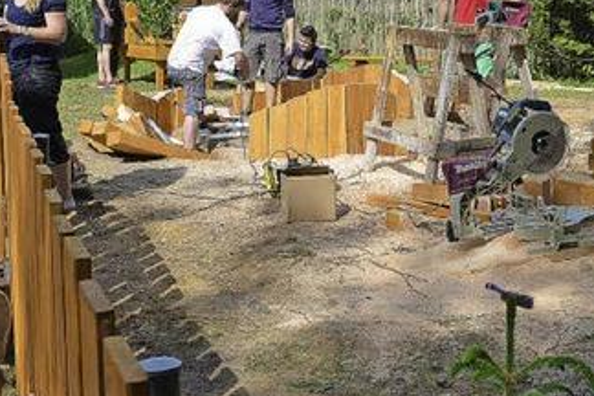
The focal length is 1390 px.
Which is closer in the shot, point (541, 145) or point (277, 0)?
point (541, 145)

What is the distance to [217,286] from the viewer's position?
7343mm

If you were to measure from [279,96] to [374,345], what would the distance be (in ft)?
21.0

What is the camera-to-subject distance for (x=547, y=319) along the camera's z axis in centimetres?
643

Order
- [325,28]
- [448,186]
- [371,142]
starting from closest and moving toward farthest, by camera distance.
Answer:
1. [448,186]
2. [371,142]
3. [325,28]

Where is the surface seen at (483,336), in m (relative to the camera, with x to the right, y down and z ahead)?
(0.84, 0.63, 6.27)

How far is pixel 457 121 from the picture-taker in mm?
10032

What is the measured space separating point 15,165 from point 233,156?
5848 millimetres

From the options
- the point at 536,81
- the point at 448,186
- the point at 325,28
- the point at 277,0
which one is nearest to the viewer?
the point at 448,186

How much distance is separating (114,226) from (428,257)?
2.16 metres

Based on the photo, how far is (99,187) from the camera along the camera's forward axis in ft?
32.8

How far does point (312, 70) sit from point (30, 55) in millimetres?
5453

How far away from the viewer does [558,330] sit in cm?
626

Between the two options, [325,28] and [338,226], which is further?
[325,28]

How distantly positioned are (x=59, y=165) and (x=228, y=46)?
3.03m

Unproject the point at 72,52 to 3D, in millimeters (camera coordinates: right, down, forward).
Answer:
(-3445, -2238, 21588)

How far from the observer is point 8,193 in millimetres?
5997

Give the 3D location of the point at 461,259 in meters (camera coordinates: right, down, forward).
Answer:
(0.91, 0.34, 7.66)

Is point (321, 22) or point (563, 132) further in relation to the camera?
point (321, 22)

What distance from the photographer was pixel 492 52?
9736mm

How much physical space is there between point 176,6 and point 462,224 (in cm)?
1294

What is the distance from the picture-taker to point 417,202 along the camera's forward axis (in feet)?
29.1

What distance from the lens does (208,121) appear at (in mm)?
12284
